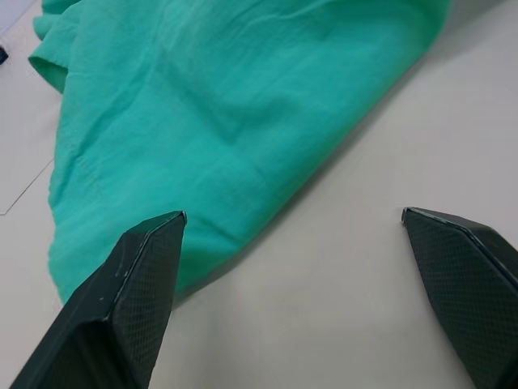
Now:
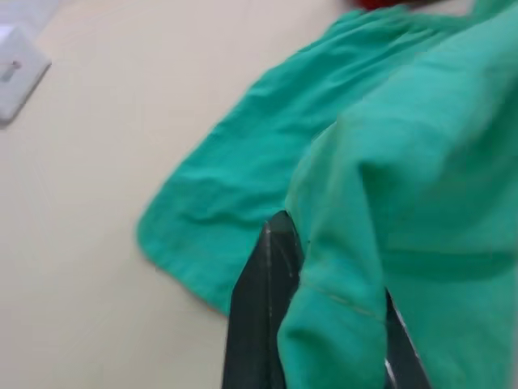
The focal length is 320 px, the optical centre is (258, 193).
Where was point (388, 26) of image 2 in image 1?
out of view
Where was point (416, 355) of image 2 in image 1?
on the gripper
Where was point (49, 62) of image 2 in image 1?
out of view
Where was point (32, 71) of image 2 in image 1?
out of view
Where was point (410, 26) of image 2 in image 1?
out of view
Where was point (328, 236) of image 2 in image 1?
moved
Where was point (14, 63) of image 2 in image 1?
out of view
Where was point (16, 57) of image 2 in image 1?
out of view
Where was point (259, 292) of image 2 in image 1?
on the gripper
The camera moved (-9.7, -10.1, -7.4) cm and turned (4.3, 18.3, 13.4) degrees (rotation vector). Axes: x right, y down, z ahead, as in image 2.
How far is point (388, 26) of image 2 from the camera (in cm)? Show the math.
In image 1: out of view, so can't triangulate
Depth: about 30.4 cm
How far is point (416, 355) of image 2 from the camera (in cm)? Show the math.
In image 1: it moves with the camera, so can't triangulate
Depth: about 5.6 cm
